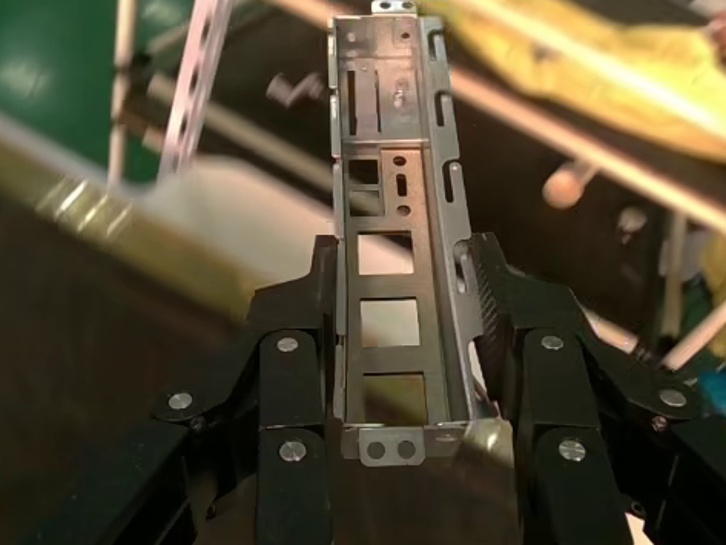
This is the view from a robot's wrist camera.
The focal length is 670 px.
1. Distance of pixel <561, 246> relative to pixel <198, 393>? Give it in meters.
approx. 1.193 m
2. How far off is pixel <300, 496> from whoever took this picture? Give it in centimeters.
approx. 8.8 cm
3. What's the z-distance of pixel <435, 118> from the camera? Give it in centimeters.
approx. 19.5 cm
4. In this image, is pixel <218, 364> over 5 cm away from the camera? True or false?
true
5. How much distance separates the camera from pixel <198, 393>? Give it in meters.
approx. 0.108 m
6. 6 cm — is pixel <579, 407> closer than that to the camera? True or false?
false
